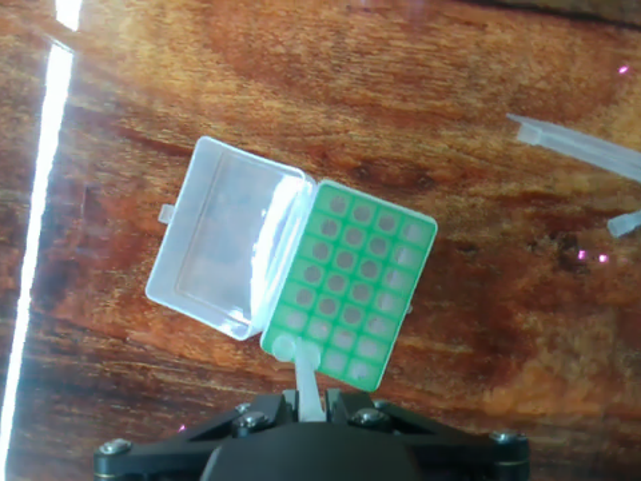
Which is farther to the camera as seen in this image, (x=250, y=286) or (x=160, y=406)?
(x=160, y=406)

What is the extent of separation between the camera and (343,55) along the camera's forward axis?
53.0cm

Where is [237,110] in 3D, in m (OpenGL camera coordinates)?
(-0.074, 0.116, -0.536)

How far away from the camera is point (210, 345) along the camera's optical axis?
21.61 inches

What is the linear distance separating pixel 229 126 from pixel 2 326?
0.907 ft

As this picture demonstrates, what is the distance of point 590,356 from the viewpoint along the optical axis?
53.7cm

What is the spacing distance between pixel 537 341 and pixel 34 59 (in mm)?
514

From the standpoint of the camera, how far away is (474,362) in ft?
1.775

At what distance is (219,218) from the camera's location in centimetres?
51.8

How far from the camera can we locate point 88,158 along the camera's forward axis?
543 mm

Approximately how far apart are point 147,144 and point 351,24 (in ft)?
0.689

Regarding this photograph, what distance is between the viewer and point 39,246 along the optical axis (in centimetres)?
54.9

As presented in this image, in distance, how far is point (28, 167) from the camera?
0.546 meters

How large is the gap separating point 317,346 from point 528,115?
0.931 feet

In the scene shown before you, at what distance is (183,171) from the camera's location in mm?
541

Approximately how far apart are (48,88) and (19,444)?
32.5 cm

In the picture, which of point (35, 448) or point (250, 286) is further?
point (35, 448)

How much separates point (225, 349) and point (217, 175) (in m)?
0.158

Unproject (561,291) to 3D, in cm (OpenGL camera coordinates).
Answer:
(21.3, -4.5, -53.5)

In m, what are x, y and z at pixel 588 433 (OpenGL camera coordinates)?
(0.238, -0.172, -0.541)
